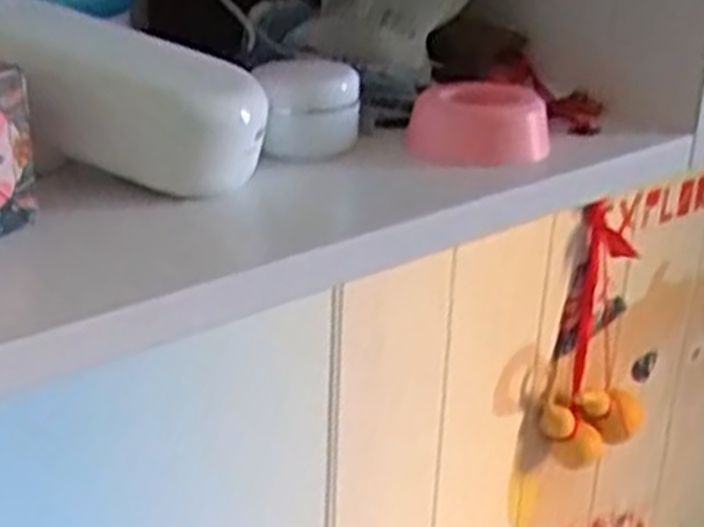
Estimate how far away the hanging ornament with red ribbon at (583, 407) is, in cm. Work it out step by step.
Endpoints: (590, 204), (590, 464)
Actual span ≈ 23.6 cm
Span in the image = 464 − 204 = 260 px
Focal length ≈ 1070 px
Distance = focal length × actual span / span in the image = 1070 × 23.6 / 260 = 97.1 cm
